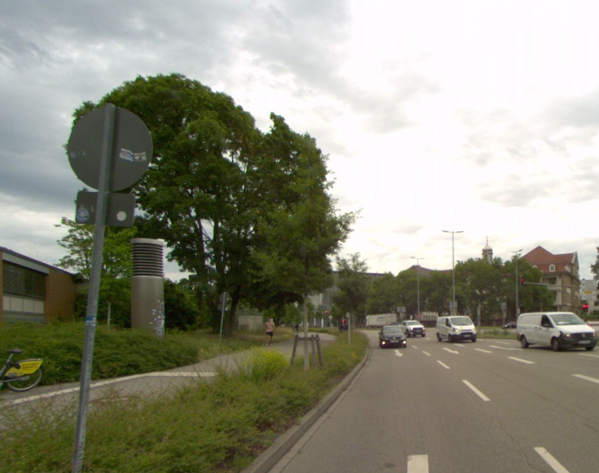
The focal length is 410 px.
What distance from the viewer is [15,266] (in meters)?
25.0

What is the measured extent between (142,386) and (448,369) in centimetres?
913

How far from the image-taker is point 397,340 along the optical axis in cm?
2434

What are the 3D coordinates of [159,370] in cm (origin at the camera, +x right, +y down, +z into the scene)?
(-413, 414, 1353)

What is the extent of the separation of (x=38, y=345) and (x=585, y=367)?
1505 cm

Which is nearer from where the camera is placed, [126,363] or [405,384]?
[405,384]

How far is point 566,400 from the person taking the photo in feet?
21.8

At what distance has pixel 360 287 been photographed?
846 inches

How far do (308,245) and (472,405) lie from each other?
5612mm

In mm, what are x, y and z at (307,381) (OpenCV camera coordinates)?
(133, 2747, 7765)

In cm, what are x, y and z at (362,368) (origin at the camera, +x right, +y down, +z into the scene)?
(227, 477, 1464)

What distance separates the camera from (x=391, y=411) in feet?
23.1

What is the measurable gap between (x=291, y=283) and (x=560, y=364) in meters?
9.70

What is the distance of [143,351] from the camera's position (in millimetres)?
13377

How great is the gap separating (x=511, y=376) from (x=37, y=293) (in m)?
26.4

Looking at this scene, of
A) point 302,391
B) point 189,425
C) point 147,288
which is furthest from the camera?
point 147,288

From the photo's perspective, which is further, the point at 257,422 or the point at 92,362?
the point at 92,362

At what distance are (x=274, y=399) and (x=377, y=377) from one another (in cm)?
627

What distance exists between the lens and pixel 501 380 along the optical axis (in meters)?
9.80

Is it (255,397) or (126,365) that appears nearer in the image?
(255,397)

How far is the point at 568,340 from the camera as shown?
15.6m

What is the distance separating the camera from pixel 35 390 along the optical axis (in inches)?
399

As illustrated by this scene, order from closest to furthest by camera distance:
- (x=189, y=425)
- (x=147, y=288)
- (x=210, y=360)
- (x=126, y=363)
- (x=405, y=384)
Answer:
(x=189, y=425)
(x=405, y=384)
(x=126, y=363)
(x=147, y=288)
(x=210, y=360)
